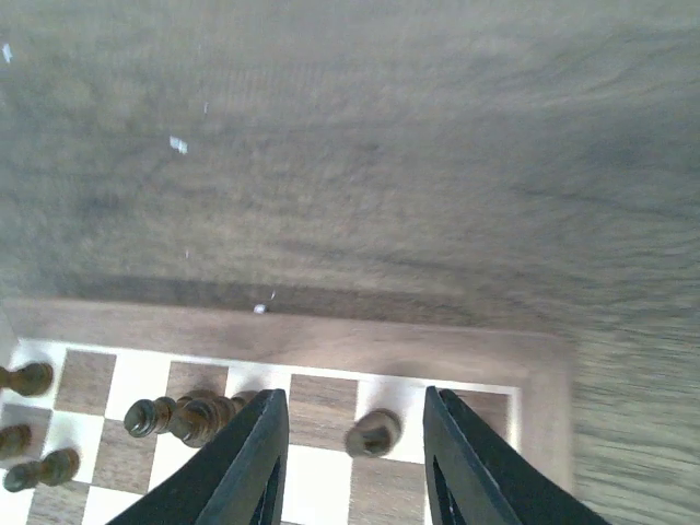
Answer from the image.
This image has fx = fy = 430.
Measured from the camera, the dark chessman at 374,434 is 6 in away.
